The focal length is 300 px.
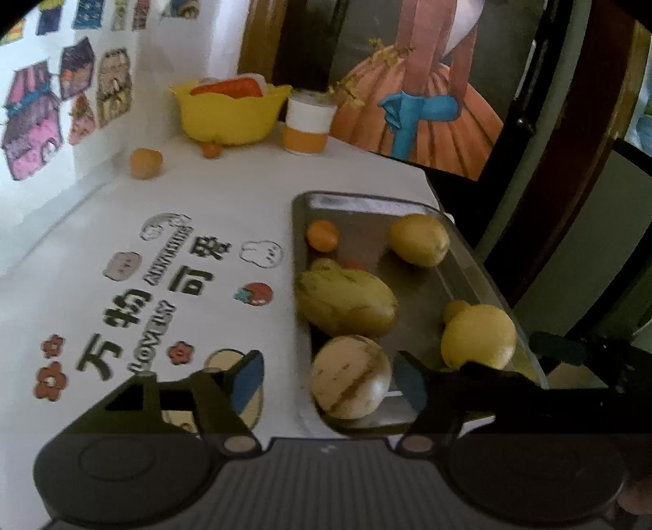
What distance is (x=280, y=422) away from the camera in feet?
0.547

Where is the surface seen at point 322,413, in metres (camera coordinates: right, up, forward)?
(-0.004, -0.076, 0.165)

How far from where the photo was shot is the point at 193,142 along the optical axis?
0.446 meters

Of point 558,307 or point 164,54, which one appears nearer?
point 164,54

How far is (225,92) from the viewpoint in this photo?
1.280 ft

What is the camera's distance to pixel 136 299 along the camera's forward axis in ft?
0.663

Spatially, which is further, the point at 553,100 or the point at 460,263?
the point at 553,100

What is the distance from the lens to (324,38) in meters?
0.599

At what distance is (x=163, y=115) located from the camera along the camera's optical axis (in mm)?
397

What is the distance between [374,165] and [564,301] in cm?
60.2

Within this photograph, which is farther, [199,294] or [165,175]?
[165,175]

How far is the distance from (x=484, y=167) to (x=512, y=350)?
3.088ft

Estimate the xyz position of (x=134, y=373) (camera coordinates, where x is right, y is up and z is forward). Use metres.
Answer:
(-0.126, -0.059, 0.160)

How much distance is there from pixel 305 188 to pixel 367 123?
1.757 feet

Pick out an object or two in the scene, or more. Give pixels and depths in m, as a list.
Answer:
- tan melon (350, 376): 0.155 m
- yellow-green mango (346, 303): 0.189 m
- white tablecloth (228, 192): 0.345 m

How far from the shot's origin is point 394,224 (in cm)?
29.4

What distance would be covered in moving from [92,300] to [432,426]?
248mm

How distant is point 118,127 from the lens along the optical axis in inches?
11.41
